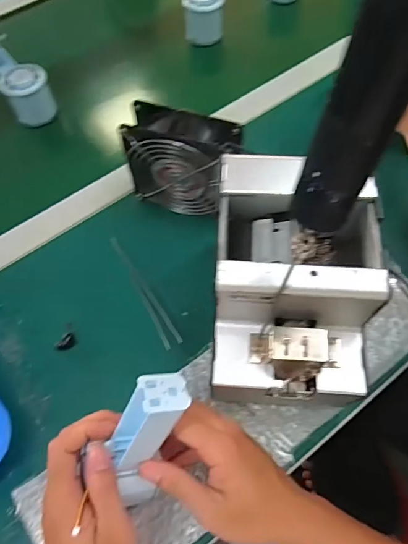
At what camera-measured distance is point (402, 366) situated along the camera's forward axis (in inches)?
16.14

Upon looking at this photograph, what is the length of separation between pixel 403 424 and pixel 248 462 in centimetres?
46.9

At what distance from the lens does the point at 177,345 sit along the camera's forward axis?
0.428 metres

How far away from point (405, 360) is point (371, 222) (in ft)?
0.542

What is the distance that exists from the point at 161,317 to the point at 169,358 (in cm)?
4.4

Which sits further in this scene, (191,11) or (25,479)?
(191,11)

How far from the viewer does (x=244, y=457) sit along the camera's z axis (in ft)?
1.022

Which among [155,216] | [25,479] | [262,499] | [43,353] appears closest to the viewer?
[262,499]

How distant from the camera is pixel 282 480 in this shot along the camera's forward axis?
0.320m

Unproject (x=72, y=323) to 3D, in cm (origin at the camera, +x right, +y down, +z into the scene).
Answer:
(-13.9, 5.4, 44.3)

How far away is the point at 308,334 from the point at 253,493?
0.122 m

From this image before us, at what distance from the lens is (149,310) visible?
0.441 metres

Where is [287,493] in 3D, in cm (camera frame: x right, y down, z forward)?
(6.2, 16.4, 31.2)

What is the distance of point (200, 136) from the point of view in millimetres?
406

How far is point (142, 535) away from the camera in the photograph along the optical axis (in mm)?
358

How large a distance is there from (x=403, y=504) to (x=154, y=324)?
0.846m

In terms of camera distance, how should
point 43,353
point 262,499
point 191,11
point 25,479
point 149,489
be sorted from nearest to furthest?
point 262,499, point 149,489, point 25,479, point 43,353, point 191,11

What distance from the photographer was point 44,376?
0.420 metres

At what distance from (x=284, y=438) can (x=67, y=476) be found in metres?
0.194

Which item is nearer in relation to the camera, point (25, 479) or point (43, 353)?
point (25, 479)

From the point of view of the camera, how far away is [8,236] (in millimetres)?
491

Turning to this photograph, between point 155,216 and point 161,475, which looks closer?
point 161,475

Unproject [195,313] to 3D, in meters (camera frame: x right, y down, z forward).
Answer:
(-0.010, 0.044, 0.447)
